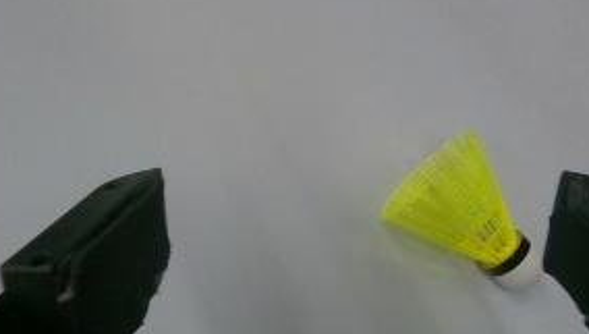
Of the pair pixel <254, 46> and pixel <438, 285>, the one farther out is pixel <254, 46>.
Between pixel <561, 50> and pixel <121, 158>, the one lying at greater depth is pixel <561, 50>.
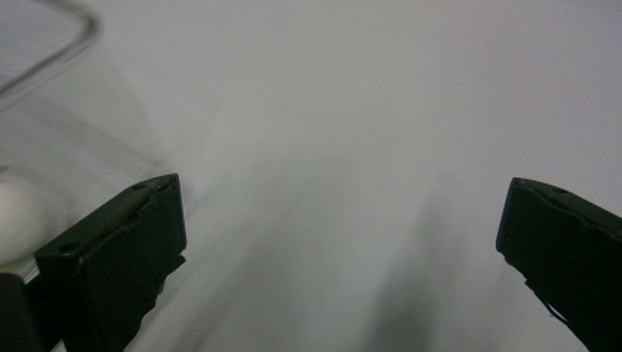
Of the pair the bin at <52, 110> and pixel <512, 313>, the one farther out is the bin at <52, 110>.
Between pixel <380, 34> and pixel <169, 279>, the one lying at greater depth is pixel <380, 34>.
